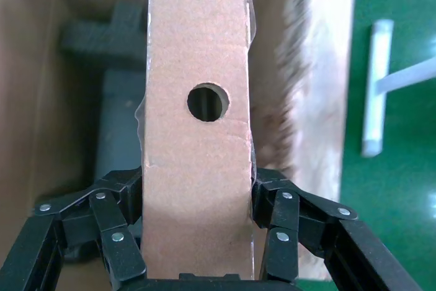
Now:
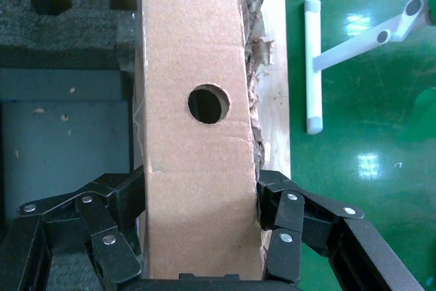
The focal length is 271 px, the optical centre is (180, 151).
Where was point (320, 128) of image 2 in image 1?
[378, 152]
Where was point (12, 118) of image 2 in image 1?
[108, 108]
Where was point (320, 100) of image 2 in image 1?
[380, 123]
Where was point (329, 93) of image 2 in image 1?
[391, 116]
